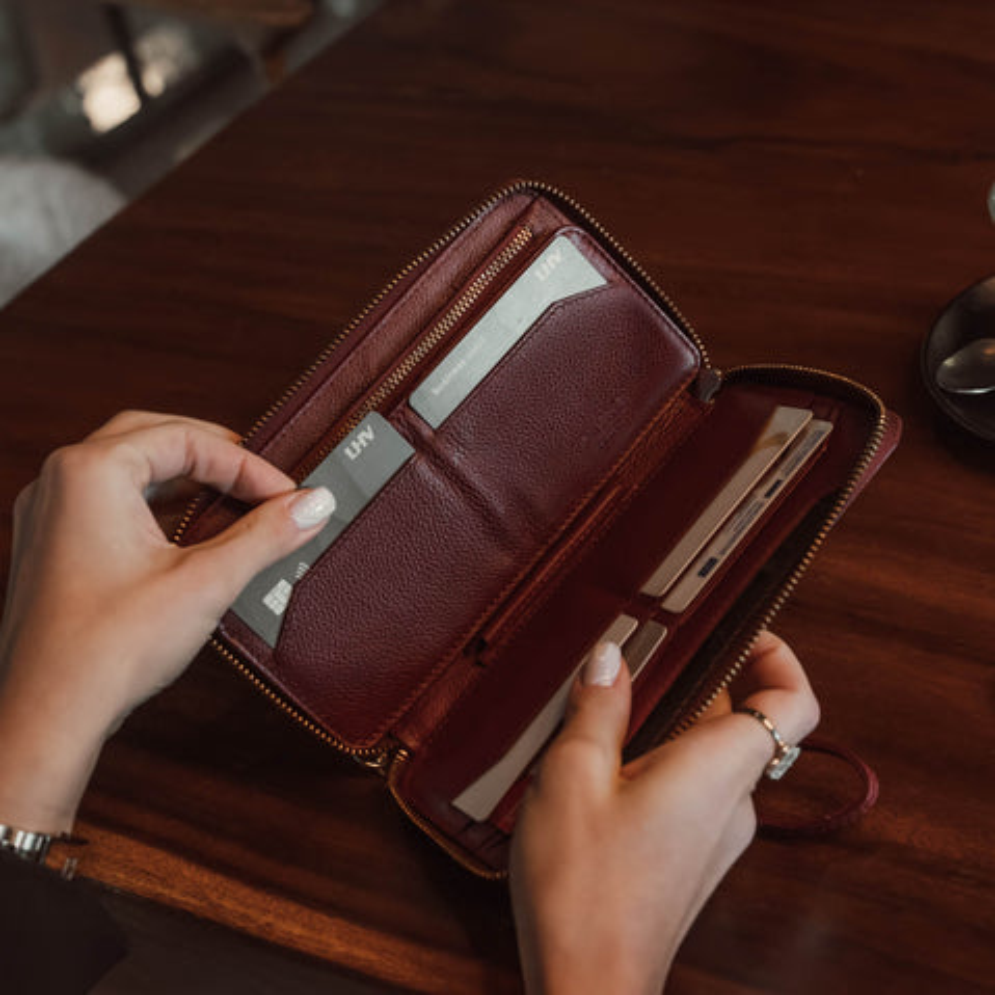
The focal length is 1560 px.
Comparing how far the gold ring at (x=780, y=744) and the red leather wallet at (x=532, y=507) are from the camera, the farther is the red leather wallet.
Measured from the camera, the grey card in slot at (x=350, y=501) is 0.508 m away.
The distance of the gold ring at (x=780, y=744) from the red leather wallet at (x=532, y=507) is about 0.126 m.
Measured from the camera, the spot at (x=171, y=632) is 0.479 m away.
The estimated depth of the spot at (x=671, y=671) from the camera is 0.493 m.
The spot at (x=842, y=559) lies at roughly 0.550 m from the camera.
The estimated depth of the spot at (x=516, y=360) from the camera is 0.529 m.
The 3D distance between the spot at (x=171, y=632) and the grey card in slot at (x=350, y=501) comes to 0.072 m.
